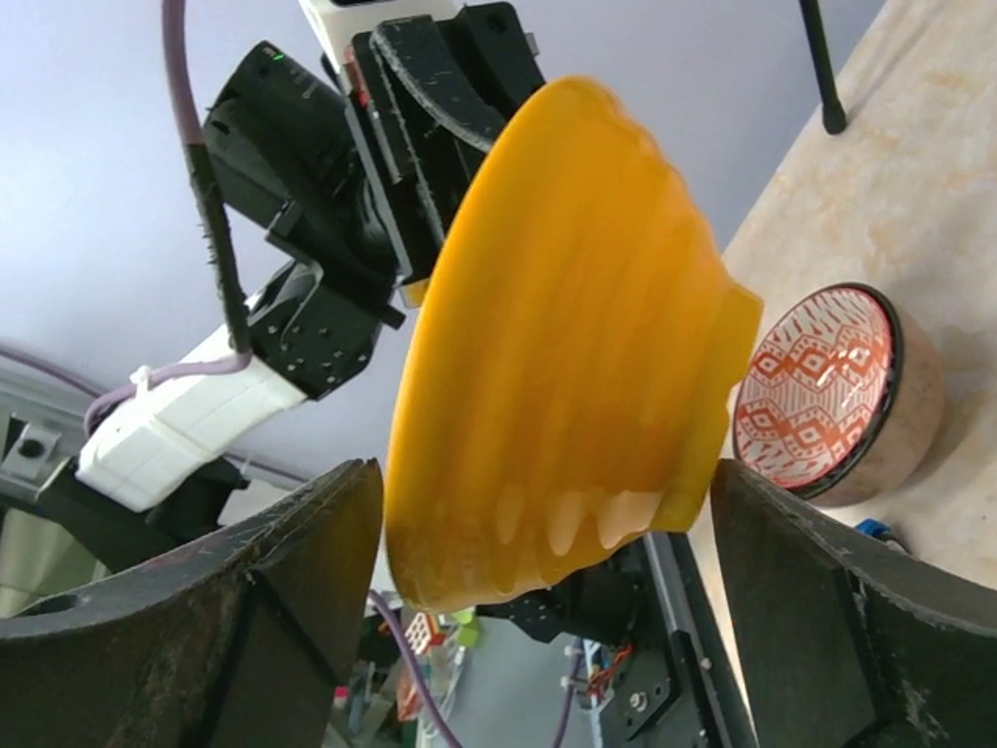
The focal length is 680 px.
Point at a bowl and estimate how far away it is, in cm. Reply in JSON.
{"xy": [589, 326], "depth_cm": 12.1}
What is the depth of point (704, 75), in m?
0.641
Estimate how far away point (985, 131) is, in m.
0.414
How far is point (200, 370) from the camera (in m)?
0.375
